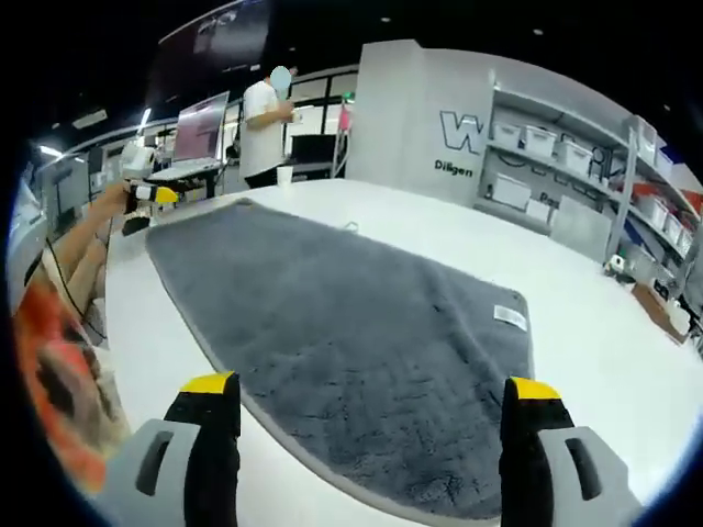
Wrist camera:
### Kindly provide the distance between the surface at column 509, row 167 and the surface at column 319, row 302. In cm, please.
~269.5 cm

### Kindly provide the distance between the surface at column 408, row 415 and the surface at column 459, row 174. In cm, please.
~275.9 cm

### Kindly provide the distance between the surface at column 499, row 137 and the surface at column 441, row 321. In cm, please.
~222.6 cm

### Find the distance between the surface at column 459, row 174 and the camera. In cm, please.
~236.1 cm

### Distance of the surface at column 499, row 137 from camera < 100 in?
yes

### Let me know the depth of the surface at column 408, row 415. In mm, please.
~148 mm

